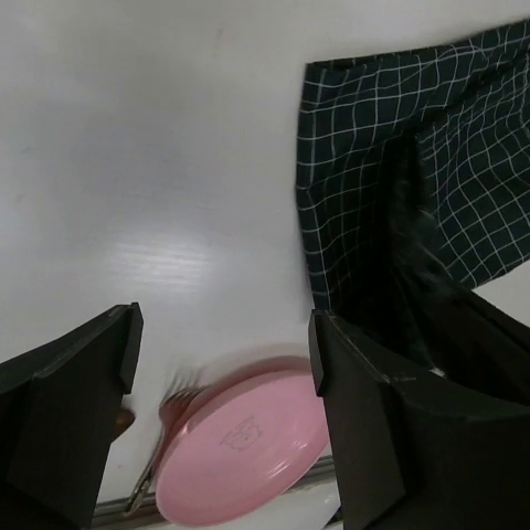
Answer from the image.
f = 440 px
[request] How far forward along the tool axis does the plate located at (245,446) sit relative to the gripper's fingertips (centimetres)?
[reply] 5.7 centimetres
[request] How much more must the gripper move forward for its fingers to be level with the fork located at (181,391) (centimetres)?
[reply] 6.6 centimetres
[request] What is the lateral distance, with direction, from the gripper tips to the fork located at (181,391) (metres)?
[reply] left: 0.042 metres
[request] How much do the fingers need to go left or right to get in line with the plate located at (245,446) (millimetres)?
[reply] right: 12 millimetres
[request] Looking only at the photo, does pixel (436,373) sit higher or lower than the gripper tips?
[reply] lower
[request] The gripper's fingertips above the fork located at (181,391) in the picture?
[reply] yes
